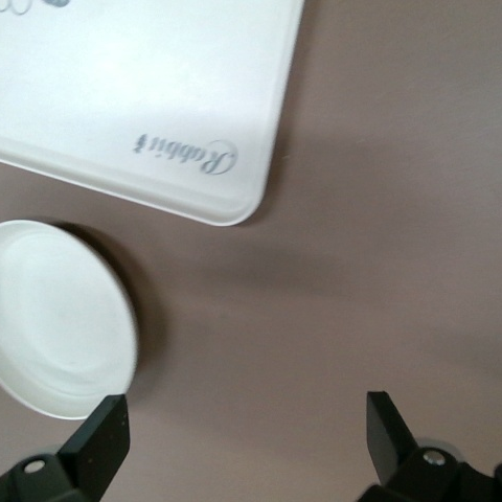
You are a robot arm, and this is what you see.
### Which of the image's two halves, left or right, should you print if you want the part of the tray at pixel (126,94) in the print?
left

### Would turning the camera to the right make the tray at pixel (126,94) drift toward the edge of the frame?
yes

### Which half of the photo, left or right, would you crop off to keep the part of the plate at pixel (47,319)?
right

